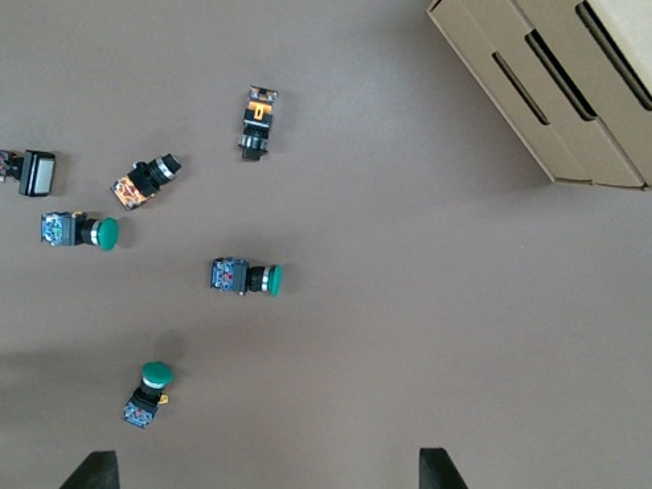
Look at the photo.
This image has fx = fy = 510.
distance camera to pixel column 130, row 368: 625 millimetres
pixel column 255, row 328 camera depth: 622 millimetres
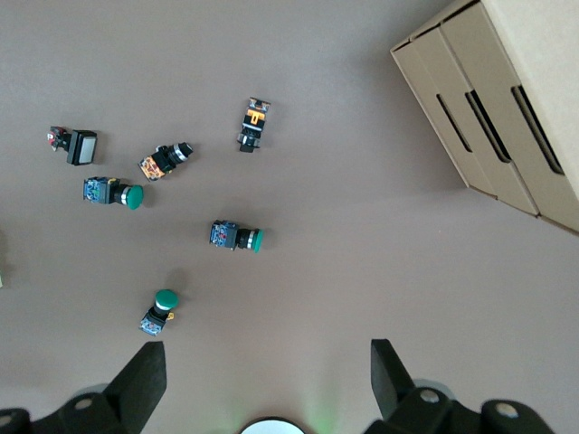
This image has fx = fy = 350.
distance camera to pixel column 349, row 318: 617 millimetres
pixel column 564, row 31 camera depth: 256 millimetres
